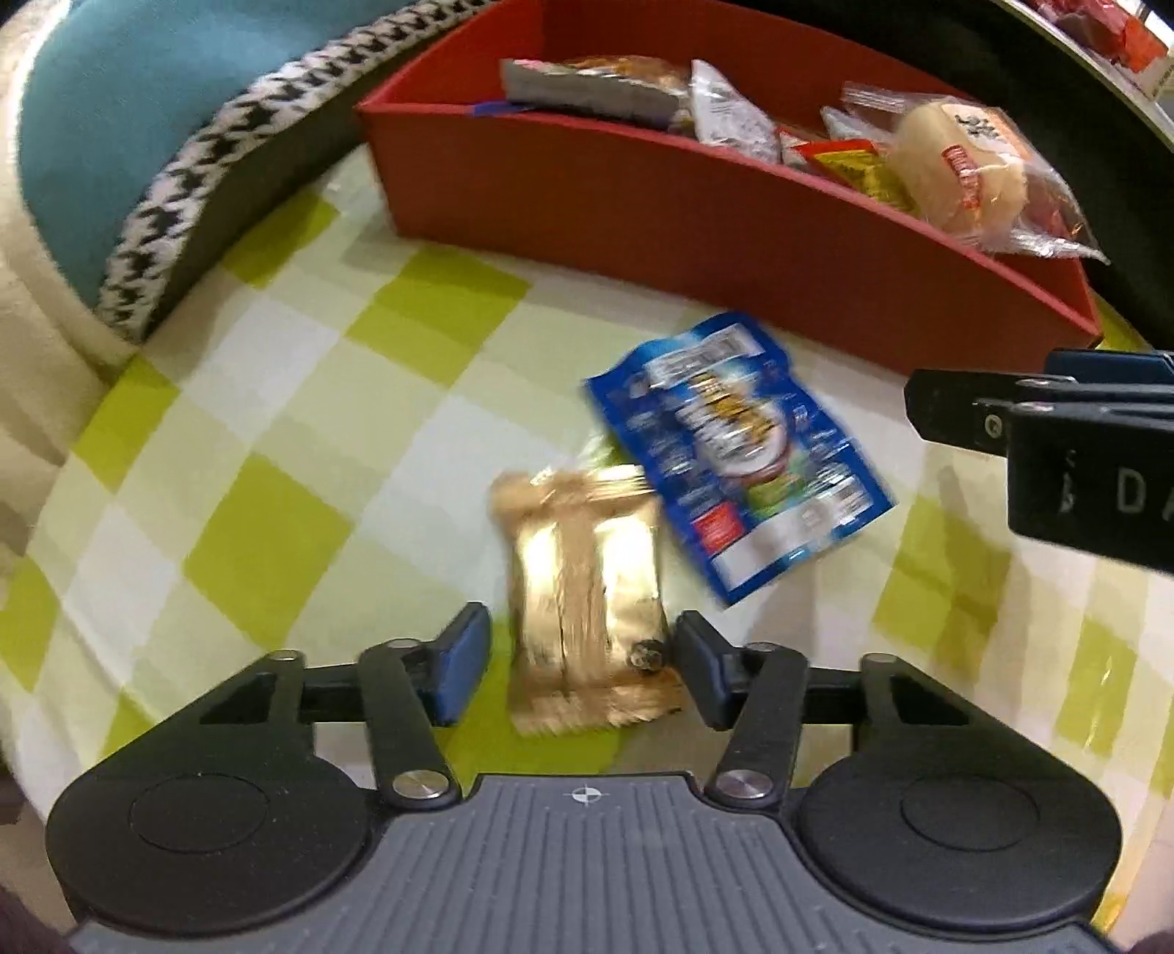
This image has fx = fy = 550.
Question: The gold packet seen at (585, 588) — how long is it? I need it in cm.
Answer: 7.7

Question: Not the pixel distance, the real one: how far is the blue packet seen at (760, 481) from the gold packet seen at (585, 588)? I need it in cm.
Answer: 6.2

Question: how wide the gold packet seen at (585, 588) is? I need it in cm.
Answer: 4.3

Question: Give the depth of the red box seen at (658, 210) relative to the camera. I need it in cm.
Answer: 16.2

